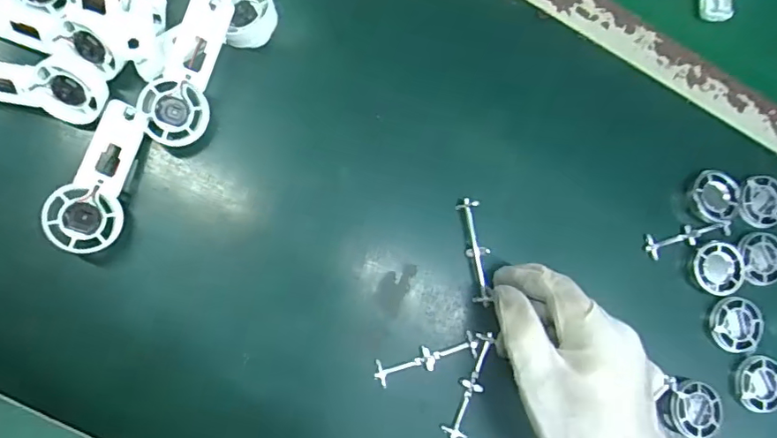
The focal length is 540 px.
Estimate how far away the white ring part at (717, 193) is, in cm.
40.5
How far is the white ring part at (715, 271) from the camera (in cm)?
39.7
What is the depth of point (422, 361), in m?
0.353
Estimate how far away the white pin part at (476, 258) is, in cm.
36.6
